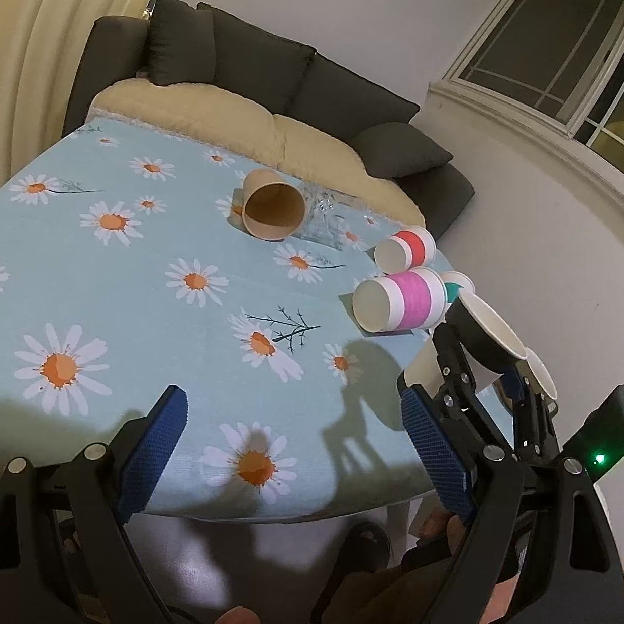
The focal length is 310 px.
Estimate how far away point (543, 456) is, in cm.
14.0
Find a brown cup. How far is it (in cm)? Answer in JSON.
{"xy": [274, 207], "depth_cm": 34.1}
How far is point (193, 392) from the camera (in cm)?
18.3
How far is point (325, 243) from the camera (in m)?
0.41
